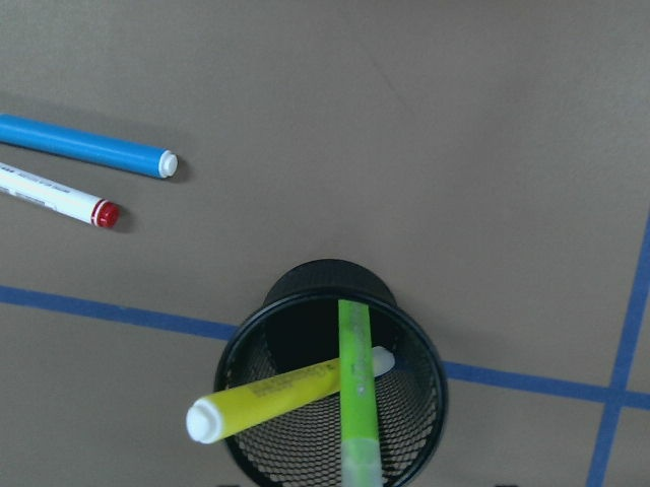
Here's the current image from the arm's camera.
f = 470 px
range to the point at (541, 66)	0.256 meters
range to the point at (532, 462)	0.280 meters
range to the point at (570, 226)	0.265 meters
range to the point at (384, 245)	0.267 meters
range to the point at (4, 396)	0.281 meters
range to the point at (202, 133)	0.263 meters
